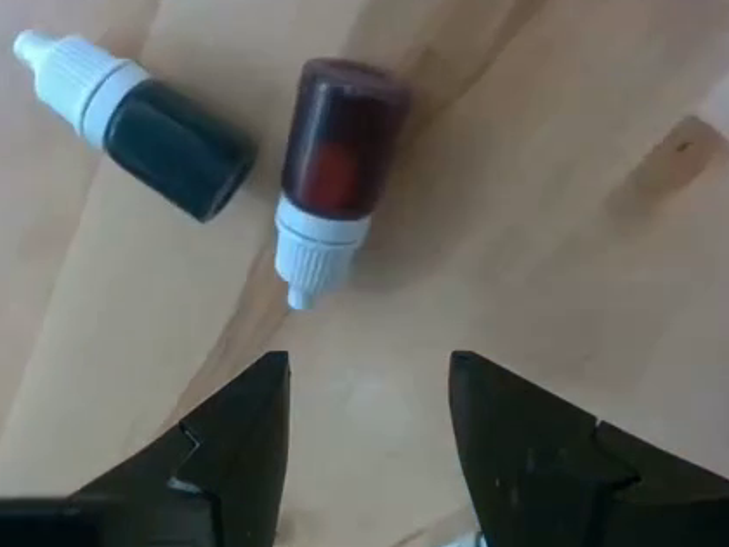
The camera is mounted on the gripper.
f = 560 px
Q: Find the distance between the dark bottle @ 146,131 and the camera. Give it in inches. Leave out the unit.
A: 4.0
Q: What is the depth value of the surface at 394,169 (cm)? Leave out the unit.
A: 11.1
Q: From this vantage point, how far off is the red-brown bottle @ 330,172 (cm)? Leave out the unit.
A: 9.7
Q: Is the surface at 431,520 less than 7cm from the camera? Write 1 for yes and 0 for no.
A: 0
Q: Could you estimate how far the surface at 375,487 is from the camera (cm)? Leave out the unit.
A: 15.3
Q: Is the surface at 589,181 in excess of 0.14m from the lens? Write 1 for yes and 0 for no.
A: 0
